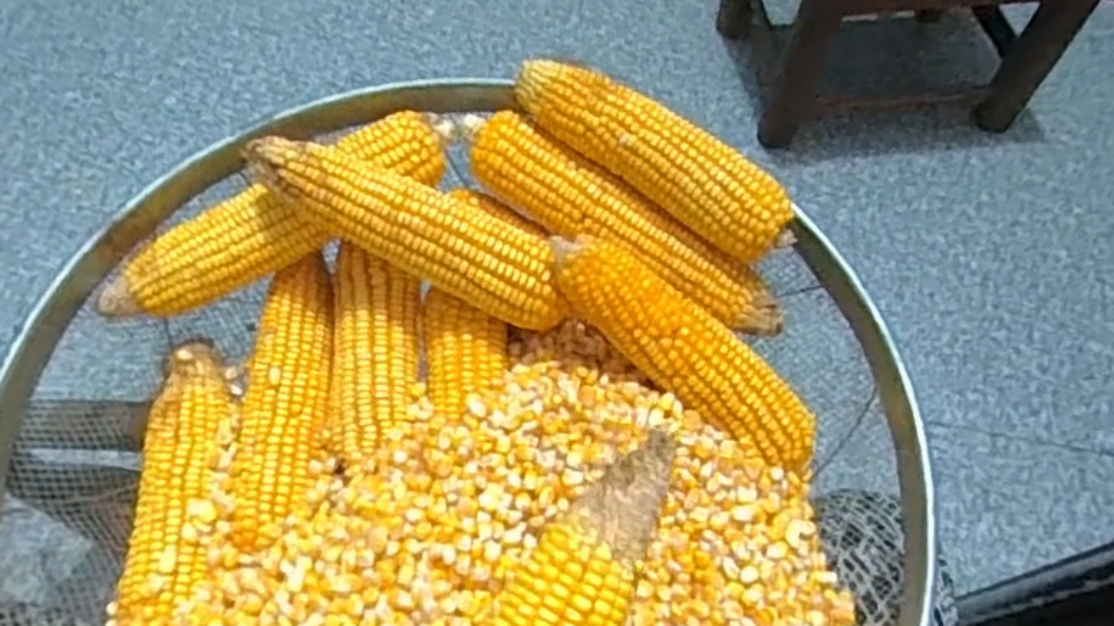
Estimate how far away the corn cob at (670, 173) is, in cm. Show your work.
Edge pixels: (525, 61), (784, 238)
Real size: about 19.8 cm
Size in the image = sqrt((784 - 525)^2 + (238 - 61)^2) = 314 px
Focal length: about 800 px
Distance from the camera = focal length * real size / size in the image = 800 * 19.8 / 314 = 50.4 cm
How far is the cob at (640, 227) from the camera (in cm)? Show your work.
Edge pixels: (473, 131), (777, 333)
Real size: about 23.8 cm
Size in the image = sqrt((777 - 473)^2 + (333 - 131)^2) = 365 px
Distance from the camera = focal length * real size / size in the image = 800 * 23.8 / 365 = 52.2 cm
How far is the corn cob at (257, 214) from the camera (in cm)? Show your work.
Edge pixels: (101, 312), (439, 132)
Real size: about 24.5 cm
Size in the image = sqrt((439 - 101)^2 + (312 - 132)^2) = 383 px
Distance from the camera = focal length * real size / size in the image = 800 * 24.5 / 383 = 51.2 cm
